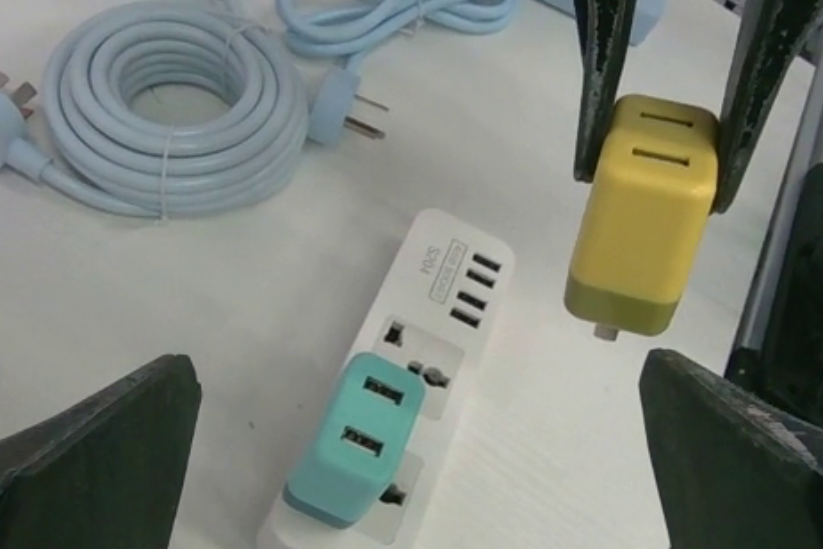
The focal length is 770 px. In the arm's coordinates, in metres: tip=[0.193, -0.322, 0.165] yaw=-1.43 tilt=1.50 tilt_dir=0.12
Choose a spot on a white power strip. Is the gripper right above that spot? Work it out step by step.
White power strip: at (430, 321)
Where the gripper would land: (309, 544)
Error right in the image: about 0.041 m
Error up in the image: about 0.091 m
Image right, in the arm's axes = (cos(yaw), sin(yaw)) = (cos(-1.43), sin(-1.43)) = (0.140, -0.990)
Image up, in the arm's axes = (-sin(yaw), cos(yaw)) = (0.990, 0.140)
Move = error right * image right + error up * image up = 0.041 * (0.140, -0.990) + 0.091 * (0.990, 0.140) = (0.096, -0.028) m
New position = tip + move = (0.193, -0.322) + (0.096, -0.028) = (0.289, -0.350) m
Length of the move = sqrt(0.096^2 + (-0.028)^2) = 0.100 m
Lined up (within 0.02 m)? 0.100 >= 0.02, so no
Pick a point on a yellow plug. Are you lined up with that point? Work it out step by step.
Yellow plug: at (654, 172)
Where the gripper would land: (309, 544)
Error right in the image: about 0.045 m
Error up in the image: about 0.041 m
Image right, in the arm's axes = (cos(yaw), sin(yaw)) = (cos(-1.43), sin(-1.43)) = (0.140, -0.990)
Image up, in the arm's axes = (-sin(yaw), cos(yaw)) = (0.990, 0.140)
Move = error right * image right + error up * image up = 0.045 * (0.140, -0.990) + 0.041 * (0.990, 0.140) = (0.047, -0.039) m
New position = tip + move = (0.193, -0.322) + (0.047, -0.039) = (0.240, -0.361) m
Length of the move = sqrt(0.047^2 + (-0.039)^2) = 0.061 m
Lined up (within 0.02 m)? 0.061 >= 0.02, so no
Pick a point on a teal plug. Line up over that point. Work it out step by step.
Teal plug: at (351, 460)
Where the gripper would land: (309, 544)
Error right in the image: about 0.004 m
Error up in the image: about 0.012 m
Image right, in the arm's axes = (cos(yaw), sin(yaw)) = (cos(-1.43), sin(-1.43)) = (0.140, -0.990)
Image up, in the arm's axes = (-sin(yaw), cos(yaw)) = (0.990, 0.140)
Move = error right * image right + error up * image up = 0.004 * (0.140, -0.990) + 0.012 * (0.990, 0.140) = (0.012, -0.002) m
New position = tip + move = (0.193, -0.322) + (0.012, -0.002) = (0.205, -0.324) m
Length of the move = sqrt(0.012^2 + (-0.002)^2) = 0.012 m
Lined up already (within 0.02 m)? 0.012 < 0.02, so yes
